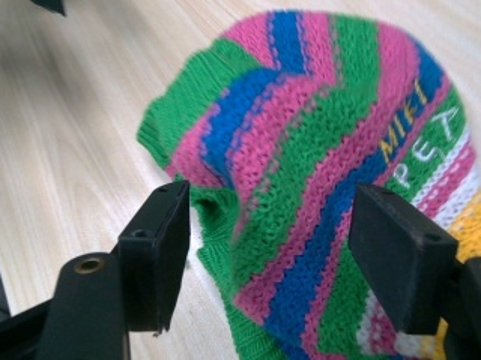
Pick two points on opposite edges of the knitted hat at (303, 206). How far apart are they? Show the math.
Physical size ≈ 12.9 cm
Edges: (199, 255), (466, 130)
Size in pixels = sqrt((466 - 199)^2 + (255 - 130)^2) = 295 px
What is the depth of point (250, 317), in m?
0.124
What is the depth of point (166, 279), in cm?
7.5
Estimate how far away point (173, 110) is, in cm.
14.0
